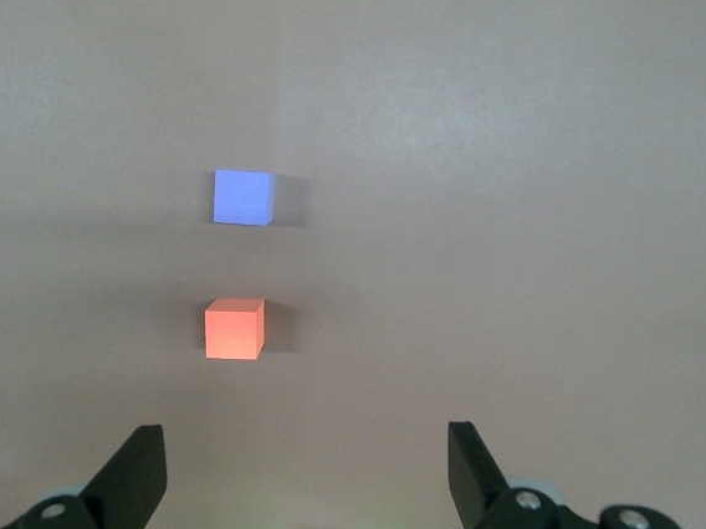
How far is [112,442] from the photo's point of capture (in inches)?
26.54

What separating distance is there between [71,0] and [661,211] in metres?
0.774

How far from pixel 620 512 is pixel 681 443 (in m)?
0.739

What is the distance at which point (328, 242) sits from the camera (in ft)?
2.036

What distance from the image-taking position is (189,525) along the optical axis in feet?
2.312

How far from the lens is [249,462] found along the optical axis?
68.5cm

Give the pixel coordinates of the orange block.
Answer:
(235, 329)

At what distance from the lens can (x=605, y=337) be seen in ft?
2.141

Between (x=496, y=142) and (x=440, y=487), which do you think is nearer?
(x=496, y=142)

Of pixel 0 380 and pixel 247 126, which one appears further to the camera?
pixel 0 380

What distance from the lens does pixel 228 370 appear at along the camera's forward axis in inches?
25.79

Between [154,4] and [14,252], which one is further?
[14,252]

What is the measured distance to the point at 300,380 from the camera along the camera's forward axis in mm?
660

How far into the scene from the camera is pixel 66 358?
2.125ft

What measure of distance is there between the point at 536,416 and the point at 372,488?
25.3 centimetres

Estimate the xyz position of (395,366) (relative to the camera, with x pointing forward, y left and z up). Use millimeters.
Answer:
(657, -58, -139)

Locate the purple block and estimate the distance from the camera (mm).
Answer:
(244, 198), 548 mm

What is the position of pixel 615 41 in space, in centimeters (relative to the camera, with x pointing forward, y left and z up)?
(57.6, -31.4, 26.7)

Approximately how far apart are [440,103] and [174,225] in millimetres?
368
